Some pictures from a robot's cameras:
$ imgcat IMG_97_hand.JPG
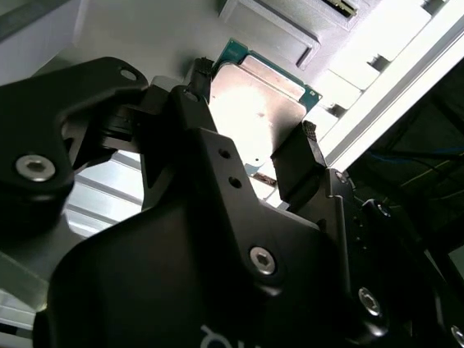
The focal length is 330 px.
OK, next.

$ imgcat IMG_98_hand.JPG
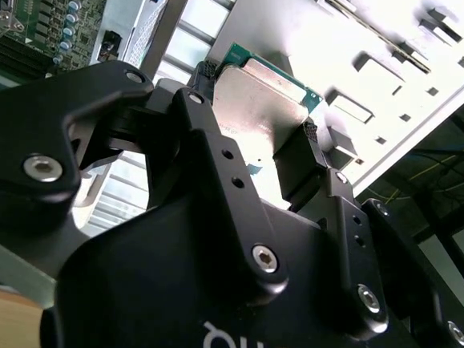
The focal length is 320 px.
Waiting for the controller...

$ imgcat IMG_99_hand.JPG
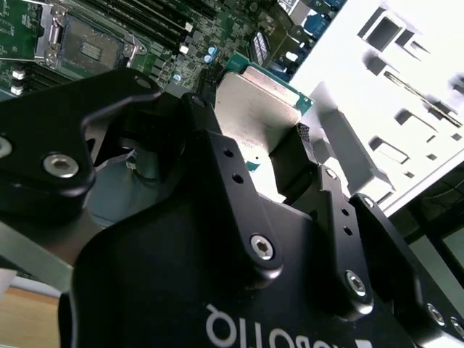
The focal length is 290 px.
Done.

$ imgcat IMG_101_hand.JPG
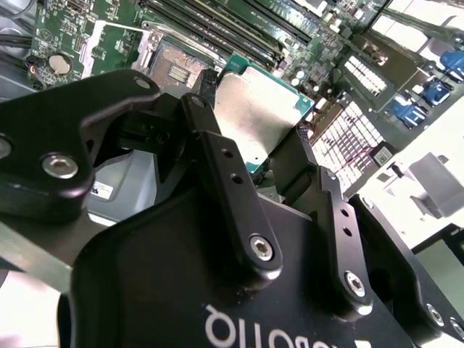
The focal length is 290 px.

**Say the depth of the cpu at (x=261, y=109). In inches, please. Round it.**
about 6 in

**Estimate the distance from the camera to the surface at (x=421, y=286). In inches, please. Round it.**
about 4 in

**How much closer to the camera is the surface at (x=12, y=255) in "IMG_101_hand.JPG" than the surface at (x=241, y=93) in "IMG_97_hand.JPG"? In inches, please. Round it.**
3 in

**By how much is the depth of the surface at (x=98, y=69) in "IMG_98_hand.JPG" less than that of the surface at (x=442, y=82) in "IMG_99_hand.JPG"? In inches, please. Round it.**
10 in

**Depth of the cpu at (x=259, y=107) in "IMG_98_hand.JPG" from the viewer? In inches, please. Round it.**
about 6 in

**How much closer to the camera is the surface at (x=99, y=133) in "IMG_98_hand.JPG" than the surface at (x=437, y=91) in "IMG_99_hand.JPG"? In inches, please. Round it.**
10 in

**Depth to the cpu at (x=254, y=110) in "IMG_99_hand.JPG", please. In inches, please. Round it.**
about 6 in

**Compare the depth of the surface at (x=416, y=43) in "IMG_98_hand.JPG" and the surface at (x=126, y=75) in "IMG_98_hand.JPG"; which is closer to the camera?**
the surface at (x=126, y=75) in "IMG_98_hand.JPG"

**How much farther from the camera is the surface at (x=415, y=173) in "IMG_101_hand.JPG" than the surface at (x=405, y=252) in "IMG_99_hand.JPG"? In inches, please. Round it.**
9 in

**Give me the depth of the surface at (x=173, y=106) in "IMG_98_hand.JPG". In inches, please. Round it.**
about 4 in

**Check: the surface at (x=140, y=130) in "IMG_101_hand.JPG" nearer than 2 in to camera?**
no

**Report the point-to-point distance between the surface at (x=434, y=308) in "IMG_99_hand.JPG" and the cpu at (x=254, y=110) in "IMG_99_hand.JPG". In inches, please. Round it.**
about 4 in

